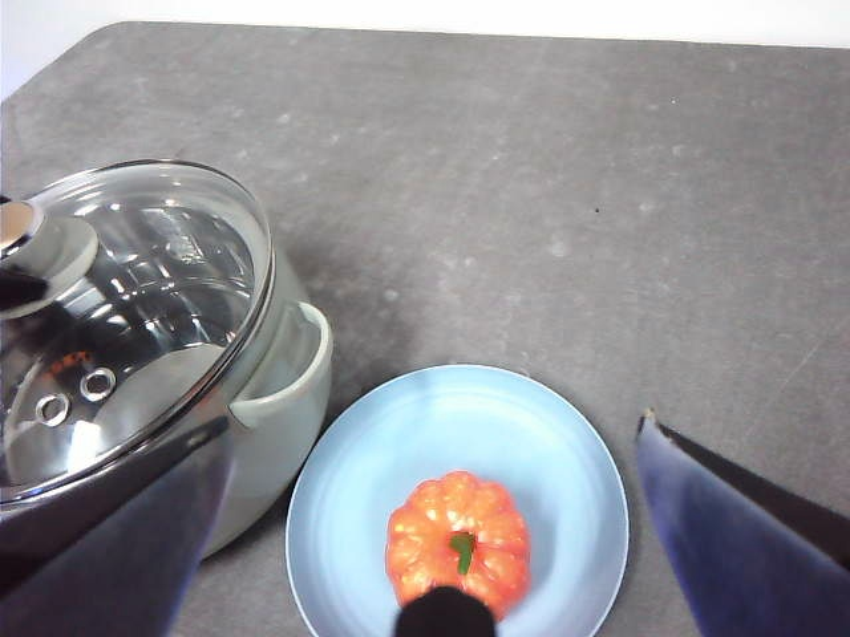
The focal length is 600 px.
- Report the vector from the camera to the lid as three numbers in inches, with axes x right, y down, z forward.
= (-7.8, -1.8, 16.5)
